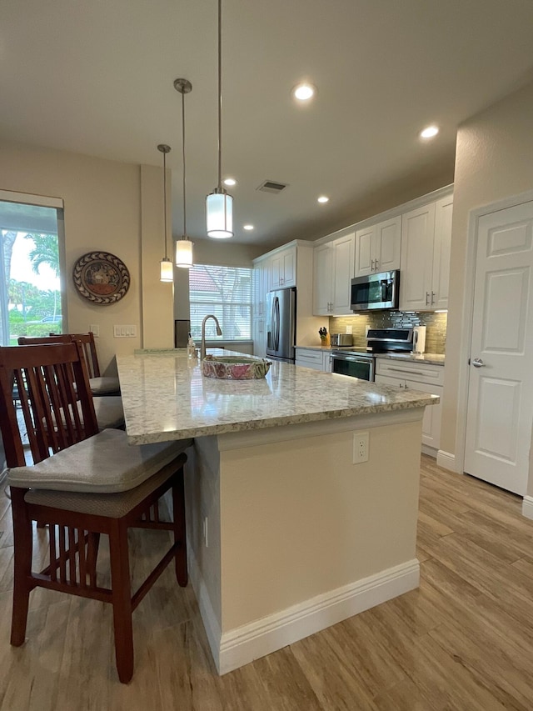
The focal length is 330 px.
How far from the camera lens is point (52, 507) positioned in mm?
1075

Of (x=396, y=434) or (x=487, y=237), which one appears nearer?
(x=396, y=434)

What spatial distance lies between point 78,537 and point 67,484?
36 cm

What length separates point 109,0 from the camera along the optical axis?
163 cm

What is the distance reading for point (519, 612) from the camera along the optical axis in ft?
4.50

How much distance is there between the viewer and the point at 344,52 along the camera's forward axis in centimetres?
192

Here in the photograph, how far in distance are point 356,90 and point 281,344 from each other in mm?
3413

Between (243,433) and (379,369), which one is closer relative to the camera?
(243,433)

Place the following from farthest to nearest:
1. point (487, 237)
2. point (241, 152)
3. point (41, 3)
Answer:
point (241, 152), point (487, 237), point (41, 3)

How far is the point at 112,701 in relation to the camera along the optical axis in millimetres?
1011

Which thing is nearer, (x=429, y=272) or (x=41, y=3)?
(x=41, y=3)

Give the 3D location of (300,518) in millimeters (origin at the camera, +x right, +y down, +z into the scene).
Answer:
(122, 591, 1207)

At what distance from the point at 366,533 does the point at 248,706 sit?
0.67 meters

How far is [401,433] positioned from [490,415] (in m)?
1.52

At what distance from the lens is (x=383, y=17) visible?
5.59ft

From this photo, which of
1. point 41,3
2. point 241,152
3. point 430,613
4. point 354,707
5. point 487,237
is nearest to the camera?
point 354,707

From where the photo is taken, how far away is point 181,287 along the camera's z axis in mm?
5617

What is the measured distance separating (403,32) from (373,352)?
261 cm

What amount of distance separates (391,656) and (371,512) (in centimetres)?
46

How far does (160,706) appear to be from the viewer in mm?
1001

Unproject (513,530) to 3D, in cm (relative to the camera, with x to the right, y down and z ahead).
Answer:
(143, 101, 193)

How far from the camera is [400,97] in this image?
228 cm

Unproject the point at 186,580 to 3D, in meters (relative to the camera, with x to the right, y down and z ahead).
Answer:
(-0.35, 0.99, 1.47)
